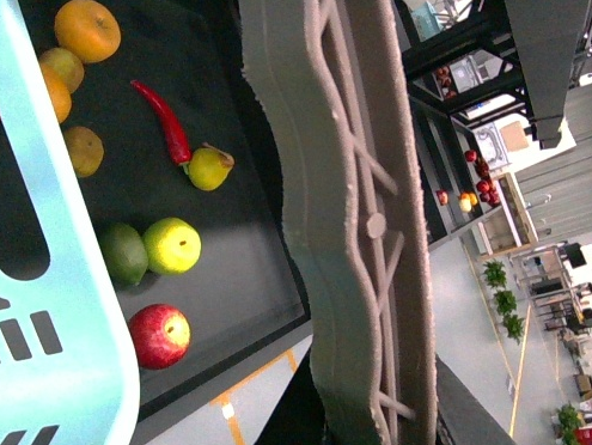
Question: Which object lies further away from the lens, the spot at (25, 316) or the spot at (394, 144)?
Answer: spot at (25, 316)

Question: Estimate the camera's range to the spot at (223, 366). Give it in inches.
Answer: 27.8

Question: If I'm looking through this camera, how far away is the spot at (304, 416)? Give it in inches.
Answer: 2.7

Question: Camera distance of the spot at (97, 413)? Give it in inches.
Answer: 8.3

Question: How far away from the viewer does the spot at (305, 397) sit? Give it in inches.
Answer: 2.8

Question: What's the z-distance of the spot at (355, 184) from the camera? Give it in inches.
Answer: 2.5

